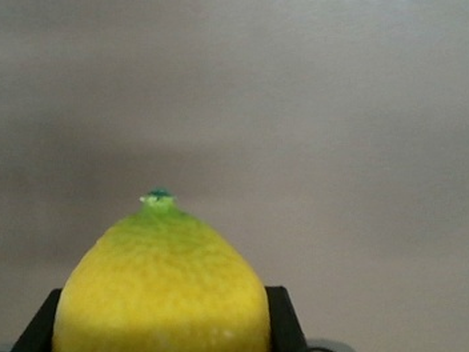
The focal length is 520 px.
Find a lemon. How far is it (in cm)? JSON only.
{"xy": [163, 336], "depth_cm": 11.3}
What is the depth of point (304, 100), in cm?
28.3
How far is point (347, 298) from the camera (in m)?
0.315
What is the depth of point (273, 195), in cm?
29.8
